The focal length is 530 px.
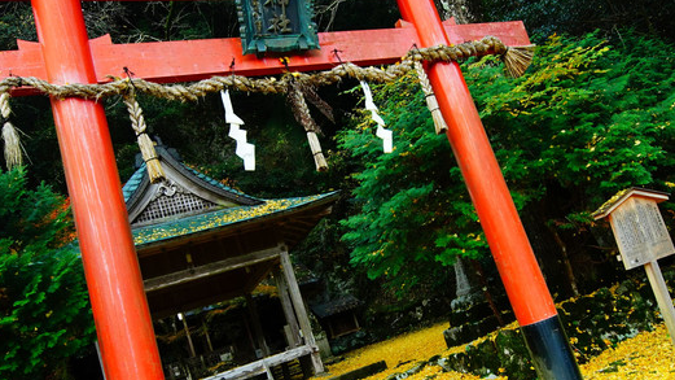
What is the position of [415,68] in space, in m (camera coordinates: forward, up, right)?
(4.73, 1.03, 0.69)

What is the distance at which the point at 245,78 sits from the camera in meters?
4.20

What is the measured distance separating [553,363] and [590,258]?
4.43m

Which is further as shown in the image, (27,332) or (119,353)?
(27,332)

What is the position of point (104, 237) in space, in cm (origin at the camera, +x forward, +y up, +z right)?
(332, -32, -143)

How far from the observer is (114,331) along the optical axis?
3.13 meters

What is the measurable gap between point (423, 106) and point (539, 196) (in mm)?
1860

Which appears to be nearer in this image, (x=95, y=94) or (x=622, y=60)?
(x=95, y=94)

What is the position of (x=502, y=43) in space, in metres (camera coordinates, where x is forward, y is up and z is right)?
(4.99, 1.31, 1.53)

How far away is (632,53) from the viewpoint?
8762mm

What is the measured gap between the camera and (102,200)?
3.41m

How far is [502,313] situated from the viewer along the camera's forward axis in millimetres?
8726

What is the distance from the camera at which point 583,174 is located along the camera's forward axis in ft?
20.7

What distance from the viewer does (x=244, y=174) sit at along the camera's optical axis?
2045 centimetres

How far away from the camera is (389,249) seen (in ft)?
23.1

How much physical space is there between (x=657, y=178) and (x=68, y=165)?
22.6 feet

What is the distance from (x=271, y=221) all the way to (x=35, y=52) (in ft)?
26.2

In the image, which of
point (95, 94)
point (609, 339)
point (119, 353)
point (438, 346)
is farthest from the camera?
point (438, 346)

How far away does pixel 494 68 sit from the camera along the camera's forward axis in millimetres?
7012

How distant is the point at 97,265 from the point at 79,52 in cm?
149

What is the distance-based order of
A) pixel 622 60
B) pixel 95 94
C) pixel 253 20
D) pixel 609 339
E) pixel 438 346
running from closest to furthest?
pixel 95 94 < pixel 253 20 < pixel 609 339 < pixel 622 60 < pixel 438 346

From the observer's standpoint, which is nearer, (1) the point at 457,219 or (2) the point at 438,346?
(1) the point at 457,219

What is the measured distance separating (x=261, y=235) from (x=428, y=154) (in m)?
6.47
